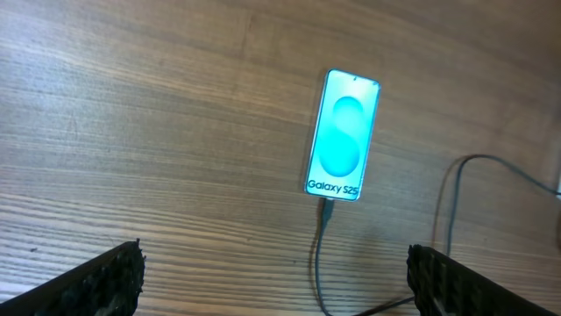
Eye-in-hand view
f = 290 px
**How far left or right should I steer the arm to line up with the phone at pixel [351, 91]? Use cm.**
With respect to the gripper tips, the lateral displacement of the phone at pixel [351, 91] is 8 centimetres right.

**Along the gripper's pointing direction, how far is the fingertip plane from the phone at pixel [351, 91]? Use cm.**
The approach depth from the fingertips to the phone at pixel [351, 91] is about 26 centimetres.

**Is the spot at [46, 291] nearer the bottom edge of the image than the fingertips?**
Yes.

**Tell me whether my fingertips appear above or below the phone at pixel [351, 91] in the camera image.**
In the camera image, the fingertips are below the phone at pixel [351, 91].

